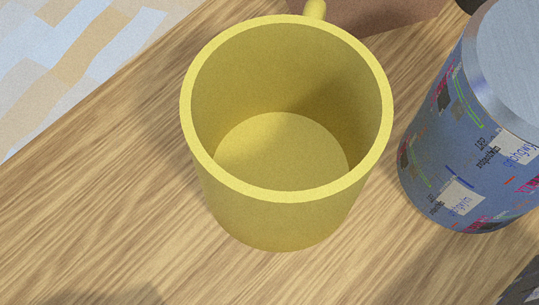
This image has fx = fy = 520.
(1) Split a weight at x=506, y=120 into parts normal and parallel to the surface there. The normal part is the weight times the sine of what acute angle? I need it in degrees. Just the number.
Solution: 45
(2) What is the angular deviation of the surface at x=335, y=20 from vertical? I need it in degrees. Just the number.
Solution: 0
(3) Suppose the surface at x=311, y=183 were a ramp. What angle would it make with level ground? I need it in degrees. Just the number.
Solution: 0
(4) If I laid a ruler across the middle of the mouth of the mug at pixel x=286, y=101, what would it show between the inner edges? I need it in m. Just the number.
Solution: 0.077
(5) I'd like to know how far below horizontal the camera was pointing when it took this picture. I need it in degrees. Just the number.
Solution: 66
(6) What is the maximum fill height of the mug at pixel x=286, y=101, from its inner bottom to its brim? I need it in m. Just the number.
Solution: 0.080
